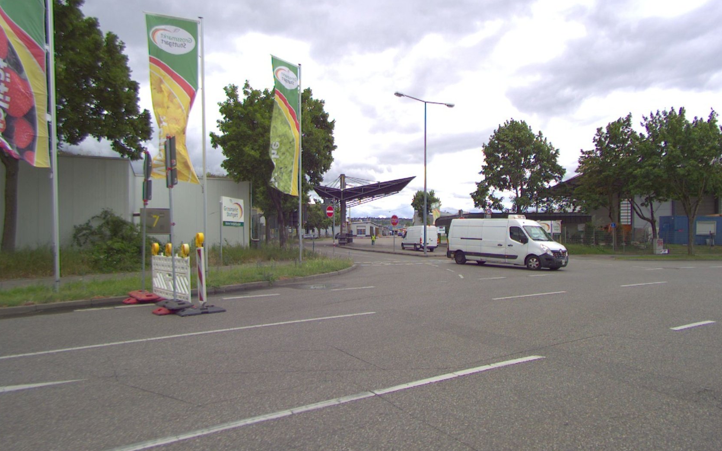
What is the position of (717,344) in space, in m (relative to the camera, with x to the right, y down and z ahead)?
(4.86, 1.57, 6.01)

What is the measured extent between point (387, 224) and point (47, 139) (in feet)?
92.0

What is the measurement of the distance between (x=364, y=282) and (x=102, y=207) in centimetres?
1167

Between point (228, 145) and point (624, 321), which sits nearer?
point (624, 321)

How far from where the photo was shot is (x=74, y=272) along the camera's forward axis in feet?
43.4

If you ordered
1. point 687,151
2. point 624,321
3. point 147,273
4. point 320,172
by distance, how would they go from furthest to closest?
1. point 687,151
2. point 320,172
3. point 147,273
4. point 624,321

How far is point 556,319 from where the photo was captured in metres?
7.41

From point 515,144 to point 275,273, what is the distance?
4125 cm

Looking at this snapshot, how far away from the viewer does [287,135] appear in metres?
16.4

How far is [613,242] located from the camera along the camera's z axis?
42.8m

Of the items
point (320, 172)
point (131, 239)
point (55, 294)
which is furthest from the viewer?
point (320, 172)

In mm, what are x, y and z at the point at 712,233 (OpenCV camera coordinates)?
(37086, 846, 46578)

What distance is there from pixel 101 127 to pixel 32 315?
8.92m

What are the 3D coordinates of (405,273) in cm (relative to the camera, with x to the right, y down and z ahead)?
(159, 165, 1536)

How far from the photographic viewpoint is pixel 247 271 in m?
13.3

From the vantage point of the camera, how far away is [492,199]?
46049mm

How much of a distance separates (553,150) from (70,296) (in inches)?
1780

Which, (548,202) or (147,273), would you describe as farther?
(548,202)

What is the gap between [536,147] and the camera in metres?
45.4

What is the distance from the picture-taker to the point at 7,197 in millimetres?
13810

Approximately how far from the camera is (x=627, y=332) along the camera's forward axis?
6607mm

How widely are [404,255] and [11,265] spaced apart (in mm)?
18909

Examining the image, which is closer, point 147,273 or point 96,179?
point 147,273
